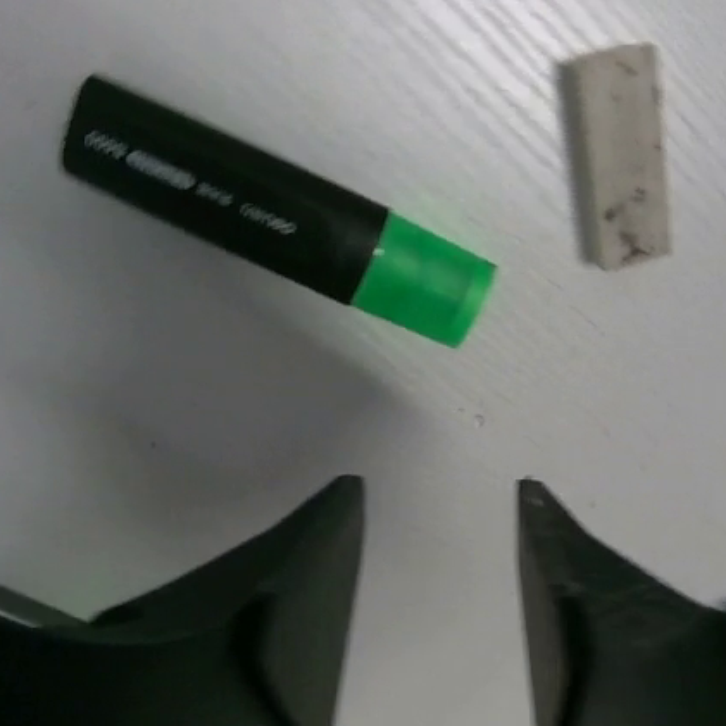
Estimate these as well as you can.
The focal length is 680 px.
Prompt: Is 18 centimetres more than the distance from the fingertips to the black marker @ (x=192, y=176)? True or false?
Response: true

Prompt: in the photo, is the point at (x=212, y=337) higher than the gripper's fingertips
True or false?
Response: true

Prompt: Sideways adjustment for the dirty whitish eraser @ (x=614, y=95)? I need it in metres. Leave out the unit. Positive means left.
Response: -0.043

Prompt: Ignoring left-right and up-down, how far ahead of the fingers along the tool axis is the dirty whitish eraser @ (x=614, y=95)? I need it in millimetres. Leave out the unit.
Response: 86

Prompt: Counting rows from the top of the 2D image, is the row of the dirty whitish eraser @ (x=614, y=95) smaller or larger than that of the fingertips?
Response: smaller

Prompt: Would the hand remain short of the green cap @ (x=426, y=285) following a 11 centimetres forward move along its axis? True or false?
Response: false

